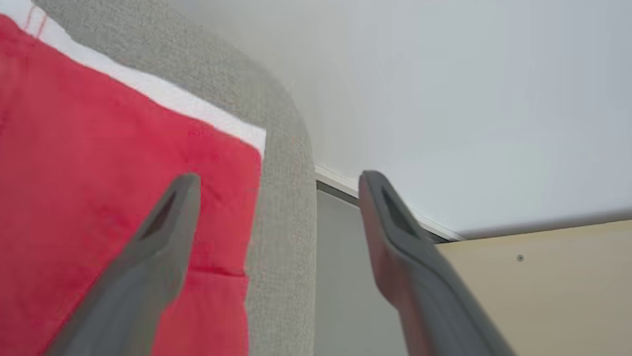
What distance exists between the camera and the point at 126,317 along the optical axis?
69 millimetres

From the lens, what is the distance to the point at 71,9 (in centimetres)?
19.3

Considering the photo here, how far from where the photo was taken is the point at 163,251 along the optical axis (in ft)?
0.267

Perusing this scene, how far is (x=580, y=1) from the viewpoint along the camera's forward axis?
0.367 metres

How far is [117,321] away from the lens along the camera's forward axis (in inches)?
2.64
